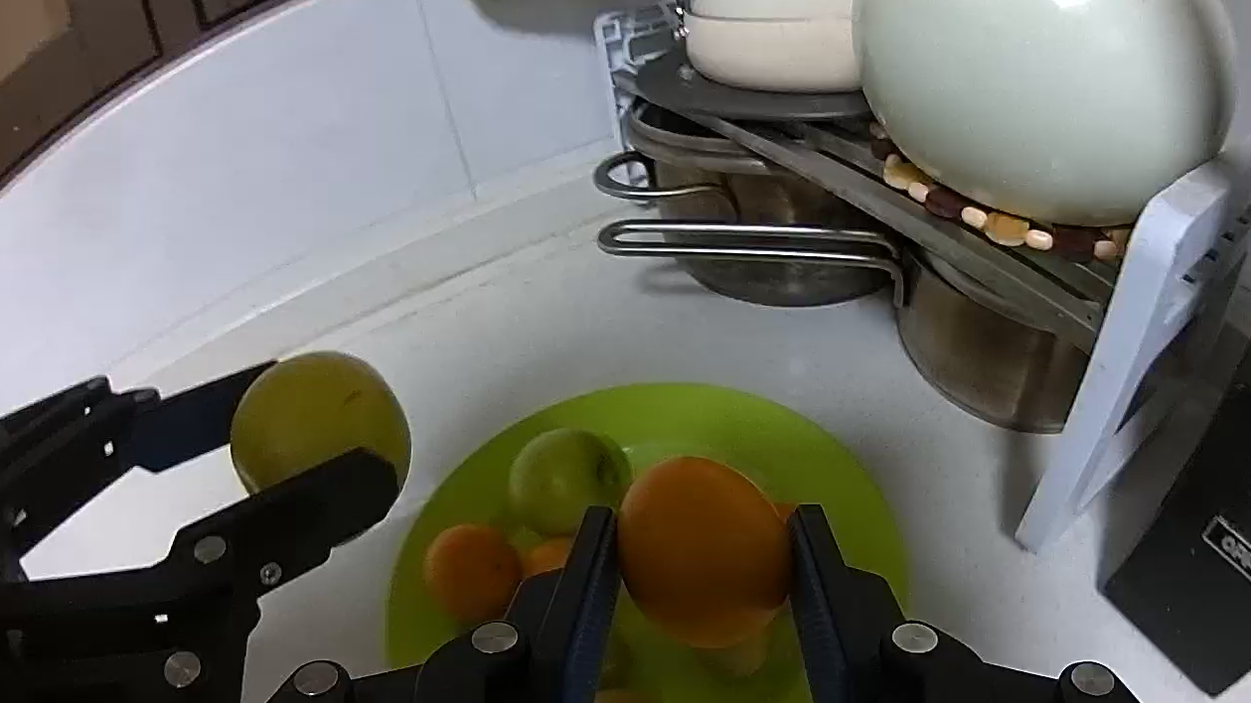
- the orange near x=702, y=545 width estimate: 0.036 m
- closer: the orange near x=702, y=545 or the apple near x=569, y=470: the orange
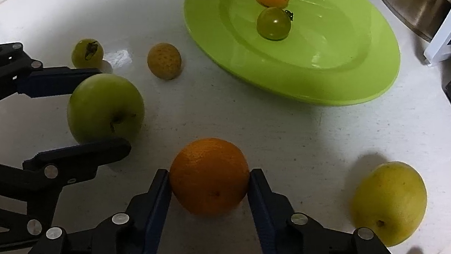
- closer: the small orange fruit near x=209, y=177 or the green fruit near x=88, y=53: the small orange fruit
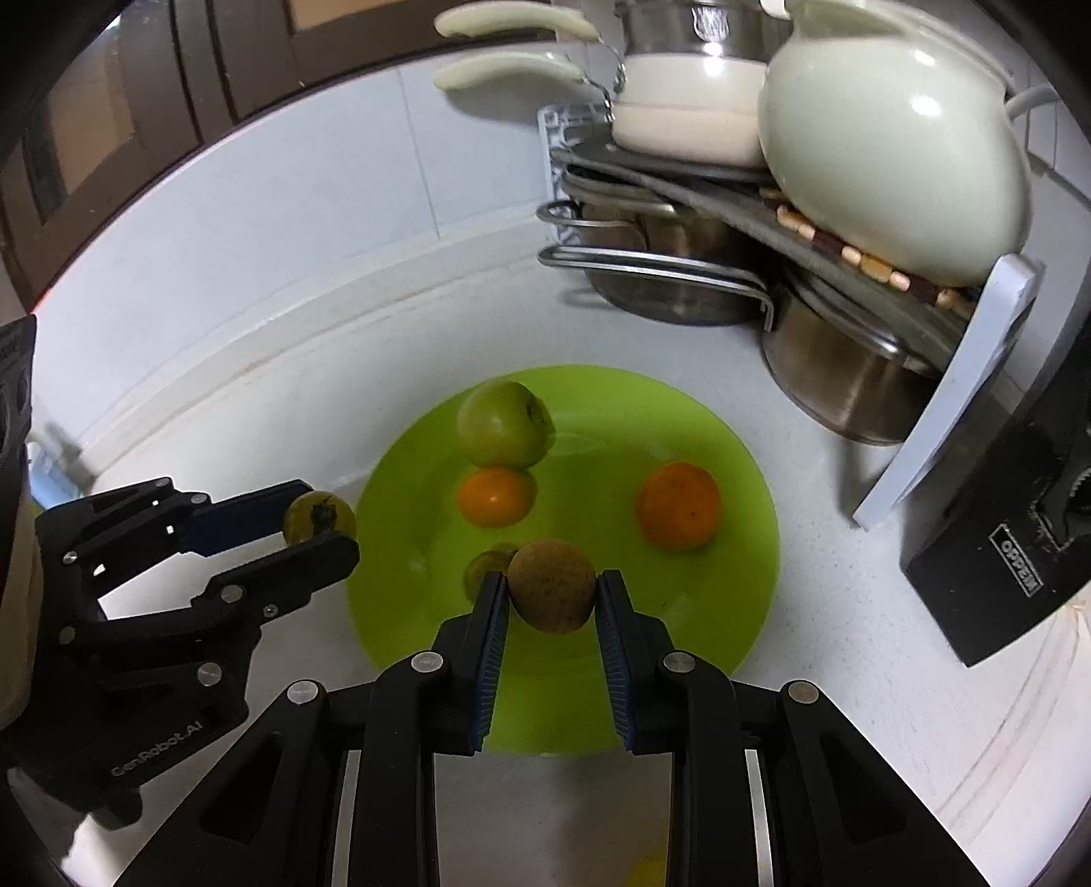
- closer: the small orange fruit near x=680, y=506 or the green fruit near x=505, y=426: the small orange fruit
